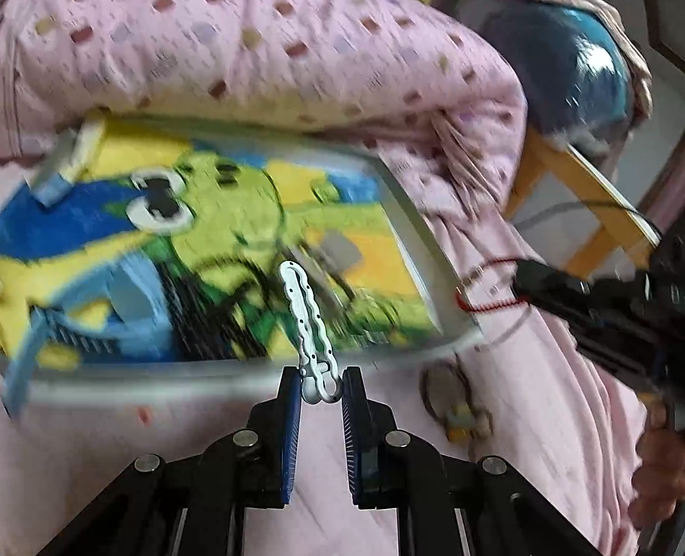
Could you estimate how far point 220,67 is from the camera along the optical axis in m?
0.203

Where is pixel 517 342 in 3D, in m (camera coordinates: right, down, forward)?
(0.194, 0.068, 0.312)

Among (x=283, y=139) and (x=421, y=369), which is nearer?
(x=421, y=369)

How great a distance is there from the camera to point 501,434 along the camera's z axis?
0.222 meters

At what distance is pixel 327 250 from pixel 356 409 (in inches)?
5.09

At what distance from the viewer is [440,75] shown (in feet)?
0.912

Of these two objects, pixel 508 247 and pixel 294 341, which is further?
pixel 508 247

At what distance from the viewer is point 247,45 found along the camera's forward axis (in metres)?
0.201

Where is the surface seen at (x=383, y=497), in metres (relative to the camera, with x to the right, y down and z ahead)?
(0.011, 0.052, 0.063)

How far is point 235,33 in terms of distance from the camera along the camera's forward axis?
0.193 metres

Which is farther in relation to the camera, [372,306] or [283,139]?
[283,139]

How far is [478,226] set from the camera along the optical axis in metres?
0.440

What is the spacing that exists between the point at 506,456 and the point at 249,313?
0.231 meters

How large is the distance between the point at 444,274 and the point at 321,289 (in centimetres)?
14.5

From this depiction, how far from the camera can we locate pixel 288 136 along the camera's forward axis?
0.320 m

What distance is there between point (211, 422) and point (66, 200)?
0.680 ft

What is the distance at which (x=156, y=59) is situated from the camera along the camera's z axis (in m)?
0.175

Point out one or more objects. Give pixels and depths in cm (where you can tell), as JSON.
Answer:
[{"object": "white wavy hair clip", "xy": [309, 324], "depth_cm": 13.1}, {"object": "pink bedsheet", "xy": [327, 465], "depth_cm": 15.6}, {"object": "small charm", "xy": [460, 416], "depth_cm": 21.4}, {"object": "blue comb", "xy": [31, 352]}, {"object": "red cord", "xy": [486, 307]}, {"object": "shallow white tray", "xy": [426, 262], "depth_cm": 31.0}]
